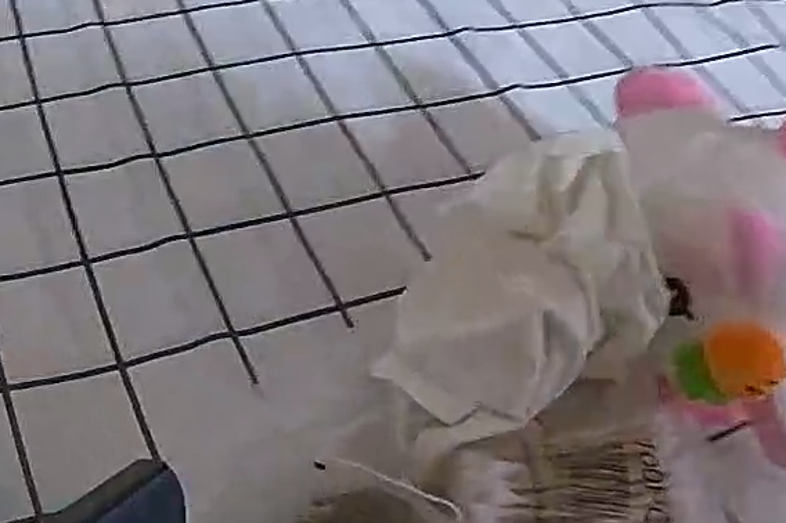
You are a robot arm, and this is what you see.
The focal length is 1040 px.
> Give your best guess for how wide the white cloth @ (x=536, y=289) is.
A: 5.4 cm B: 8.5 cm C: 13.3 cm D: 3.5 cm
B
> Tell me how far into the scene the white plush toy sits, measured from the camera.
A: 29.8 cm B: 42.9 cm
A
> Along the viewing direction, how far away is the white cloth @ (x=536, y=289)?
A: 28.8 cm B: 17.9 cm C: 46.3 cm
A
